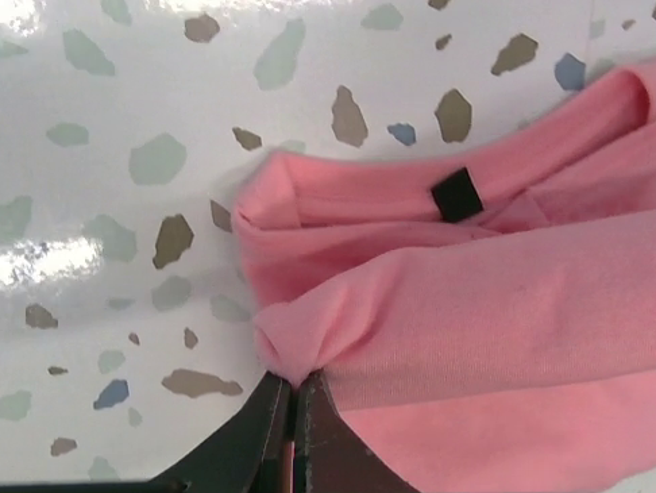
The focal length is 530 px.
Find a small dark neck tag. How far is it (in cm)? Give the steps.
Pixel: (456, 197)
Edges: (447, 177), (465, 218)
Size in pixels = √((465 − 447)² + (218 − 177)²) = 45 px
Real size ≈ 1.7 cm
Distance from the camera = focal length × real size / size in pixels = 530 × 1.7 / 45 = 20.0 cm
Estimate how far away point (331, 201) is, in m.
0.187
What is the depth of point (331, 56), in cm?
17.2
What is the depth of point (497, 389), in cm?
14.7
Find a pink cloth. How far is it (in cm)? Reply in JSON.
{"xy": [550, 343], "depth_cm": 14.0}
